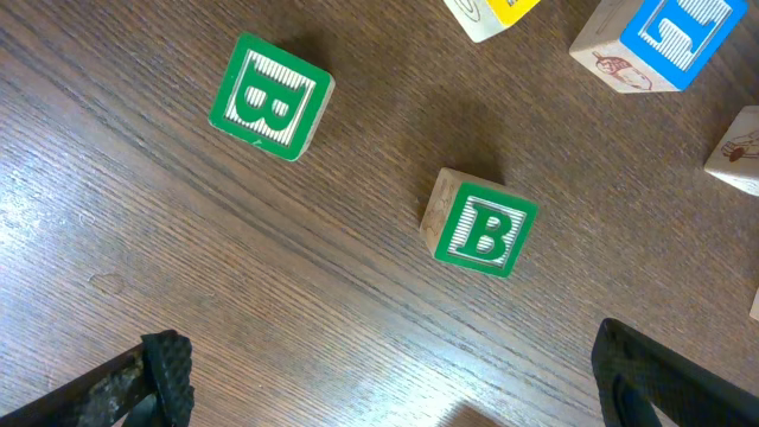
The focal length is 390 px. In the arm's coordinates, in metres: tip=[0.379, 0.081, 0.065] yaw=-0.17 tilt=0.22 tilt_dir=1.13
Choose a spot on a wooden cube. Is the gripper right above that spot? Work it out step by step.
Wooden cube: at (486, 17)
Spot straight below the gripper: (367, 250)
Offset right in the picture ≈ 0.038 m
Offset up in the picture ≈ 0.089 m
Picture right, in the arm's axes = (cos(yaw), sin(yaw)) = (cos(-0.17), sin(-0.17)) = (0.986, -0.169)
Picture up, in the arm's axes = (-sin(yaw), cos(yaw)) = (0.169, 0.986)
Move = offset right · picture right + offset up · picture up = 0.038 · (0.986, -0.169) + 0.089 · (0.169, 0.986) = (0.053, 0.081) m
Target = tip + move = (0.379, 0.081) + (0.053, 0.081) = (0.432, 0.162) m
Distance to move = √(0.053² + 0.081²) = 0.097 m
Lined up (within 0.02 m)? 0.097 ≥ 0.02, so no
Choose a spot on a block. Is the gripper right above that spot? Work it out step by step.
Block: at (275, 90)
Spot straight below the gripper: (367, 250)
Offset right in the picture ≈ -0.030 m
Offset up in the picture ≈ 0.063 m
Picture right, in the arm's axes = (cos(yaw), sin(yaw)) = (cos(-0.17), sin(-0.17)) = (0.986, -0.169)
Picture up, in the arm's axes = (-sin(yaw), cos(yaw)) = (0.169, 0.986)
Move = offset right · picture right + offset up · picture up = -0.030 · (0.986, -0.169) + 0.063 · (0.169, 0.986) = (-0.019, 0.067) m
Target = tip + move = (0.379, 0.081) + (-0.019, 0.067) = (0.360, 0.148) m
Distance to move = √((-0.019)² + 0.067²) = 0.070 m
Lined up (within 0.02 m)? 0.070 ≥ 0.02, so no
